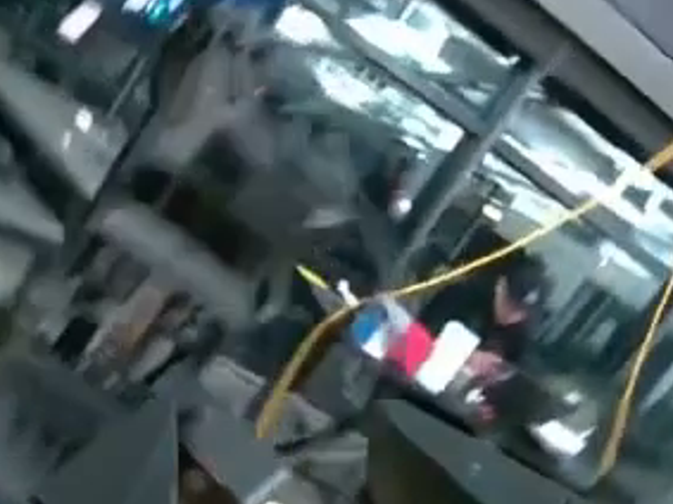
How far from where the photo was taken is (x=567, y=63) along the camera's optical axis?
11.993 ft

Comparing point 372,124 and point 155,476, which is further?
point 372,124

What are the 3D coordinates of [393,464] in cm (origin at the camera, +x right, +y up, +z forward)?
(0.7, -2.6, 9.5)

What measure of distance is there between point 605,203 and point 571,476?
146.3 cm

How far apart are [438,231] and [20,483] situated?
358.7 cm

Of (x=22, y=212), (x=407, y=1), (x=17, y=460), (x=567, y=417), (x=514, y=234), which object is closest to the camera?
(x=17, y=460)

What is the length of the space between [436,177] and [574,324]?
3.366ft

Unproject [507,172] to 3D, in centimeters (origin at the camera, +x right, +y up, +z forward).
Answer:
(76.3, 36.1, 374.6)

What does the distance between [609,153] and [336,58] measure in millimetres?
1356

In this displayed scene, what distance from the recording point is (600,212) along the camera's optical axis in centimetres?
390.6

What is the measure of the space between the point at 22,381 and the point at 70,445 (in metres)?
0.027

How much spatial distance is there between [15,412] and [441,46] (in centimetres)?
348.7

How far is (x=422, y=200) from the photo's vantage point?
3721 mm

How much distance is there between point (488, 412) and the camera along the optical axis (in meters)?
2.783

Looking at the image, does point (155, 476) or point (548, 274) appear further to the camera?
point (548, 274)

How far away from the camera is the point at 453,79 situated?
11.798 ft

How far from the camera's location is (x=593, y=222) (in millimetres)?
3911

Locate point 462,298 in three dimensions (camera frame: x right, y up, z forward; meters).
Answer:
(0.483, -0.187, 3.181)

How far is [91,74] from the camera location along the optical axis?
1508mm

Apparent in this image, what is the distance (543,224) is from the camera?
382.0 centimetres

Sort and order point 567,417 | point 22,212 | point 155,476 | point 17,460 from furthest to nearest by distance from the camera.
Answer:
1. point 567,417
2. point 22,212
3. point 17,460
4. point 155,476

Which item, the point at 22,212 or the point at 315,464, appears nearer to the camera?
the point at 22,212

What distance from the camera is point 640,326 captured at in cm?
410.9
